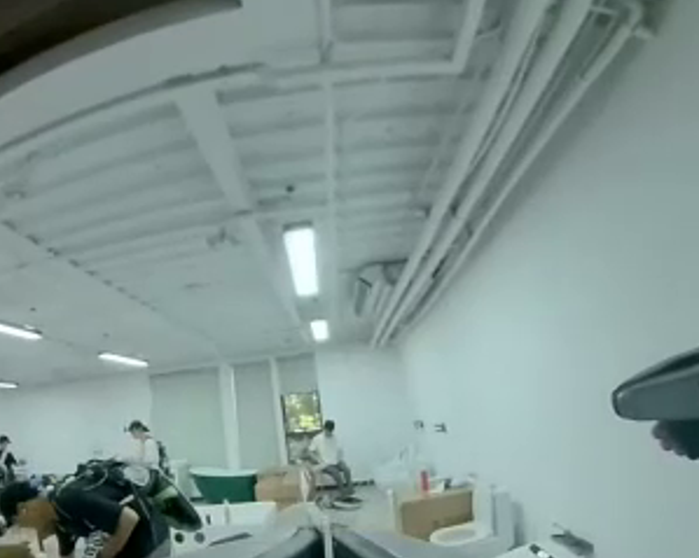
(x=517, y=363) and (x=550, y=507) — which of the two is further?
(x=517, y=363)

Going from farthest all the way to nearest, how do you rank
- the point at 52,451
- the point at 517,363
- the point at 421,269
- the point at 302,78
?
the point at 52,451, the point at 421,269, the point at 517,363, the point at 302,78

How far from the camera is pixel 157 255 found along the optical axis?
2718mm

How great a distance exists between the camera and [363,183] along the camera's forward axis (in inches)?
93.05

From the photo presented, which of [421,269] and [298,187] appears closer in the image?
[298,187]

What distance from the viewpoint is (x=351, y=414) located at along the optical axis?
4.90m

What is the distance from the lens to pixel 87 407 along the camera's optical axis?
4.02 meters

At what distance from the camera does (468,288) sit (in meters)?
3.05

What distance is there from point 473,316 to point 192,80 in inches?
103.80

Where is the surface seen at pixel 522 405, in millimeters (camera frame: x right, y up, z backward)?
(1206, -822, -2218)

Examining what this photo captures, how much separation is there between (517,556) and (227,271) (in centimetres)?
313.7

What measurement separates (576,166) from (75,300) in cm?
413.5

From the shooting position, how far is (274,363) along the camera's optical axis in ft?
16.78

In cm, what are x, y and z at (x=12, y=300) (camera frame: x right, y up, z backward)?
(-328.9, -4.6, -262.3)

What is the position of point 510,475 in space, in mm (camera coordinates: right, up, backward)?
(1249, -1413, -2283)

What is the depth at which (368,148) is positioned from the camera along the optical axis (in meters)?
2.06

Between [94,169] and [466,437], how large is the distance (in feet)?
11.90

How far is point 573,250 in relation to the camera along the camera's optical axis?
5.614 ft

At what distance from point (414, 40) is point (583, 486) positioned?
2290mm

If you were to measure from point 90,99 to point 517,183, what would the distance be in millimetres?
2254

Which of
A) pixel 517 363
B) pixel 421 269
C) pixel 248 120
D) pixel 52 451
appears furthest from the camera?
pixel 52 451

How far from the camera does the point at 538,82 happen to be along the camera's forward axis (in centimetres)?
128.5

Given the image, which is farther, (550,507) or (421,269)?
(421,269)
